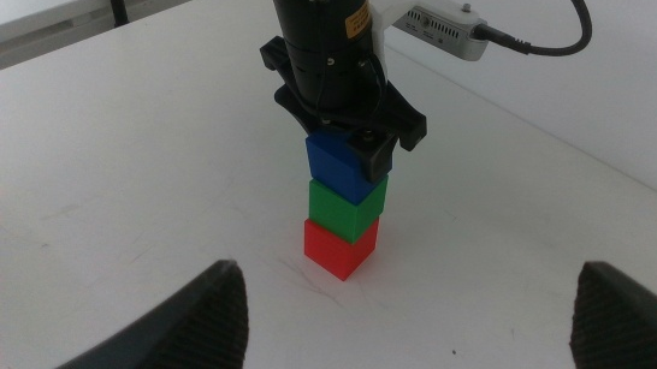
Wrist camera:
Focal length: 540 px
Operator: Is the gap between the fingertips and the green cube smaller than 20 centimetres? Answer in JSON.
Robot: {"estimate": false}
